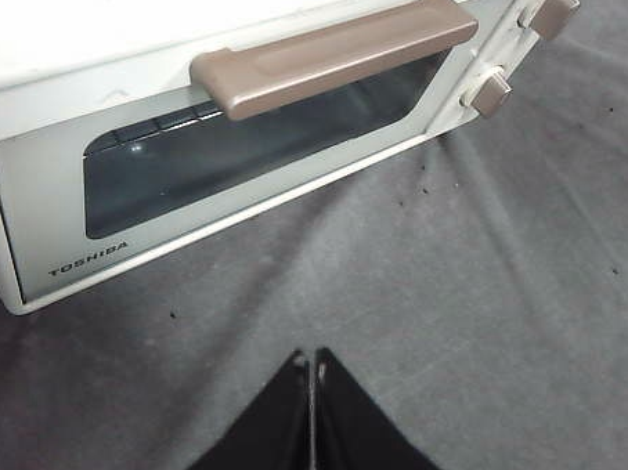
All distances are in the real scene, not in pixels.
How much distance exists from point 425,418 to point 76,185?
0.251 metres

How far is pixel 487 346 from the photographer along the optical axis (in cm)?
43.2

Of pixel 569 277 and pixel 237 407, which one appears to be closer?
pixel 237 407

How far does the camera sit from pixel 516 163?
53.1 cm

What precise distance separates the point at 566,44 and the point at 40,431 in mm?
587

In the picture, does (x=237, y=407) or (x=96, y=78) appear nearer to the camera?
(x=96, y=78)

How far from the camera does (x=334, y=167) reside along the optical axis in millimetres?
422

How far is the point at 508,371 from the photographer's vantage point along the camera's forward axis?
426 mm

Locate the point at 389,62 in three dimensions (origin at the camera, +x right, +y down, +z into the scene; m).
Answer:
(0.032, -0.074, 0.267)

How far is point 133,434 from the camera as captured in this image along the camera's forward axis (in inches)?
13.45

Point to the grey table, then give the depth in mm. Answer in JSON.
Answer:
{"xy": [524, 299], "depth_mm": 461}

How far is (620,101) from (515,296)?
0.280m

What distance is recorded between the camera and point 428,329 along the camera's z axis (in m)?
0.425

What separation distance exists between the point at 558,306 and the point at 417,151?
15.9cm

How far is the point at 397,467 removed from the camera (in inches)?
3.09

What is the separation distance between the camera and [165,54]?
0.728ft

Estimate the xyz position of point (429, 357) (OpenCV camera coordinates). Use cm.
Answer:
(7.6, 8.0, 41.5)

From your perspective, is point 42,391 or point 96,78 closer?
point 96,78
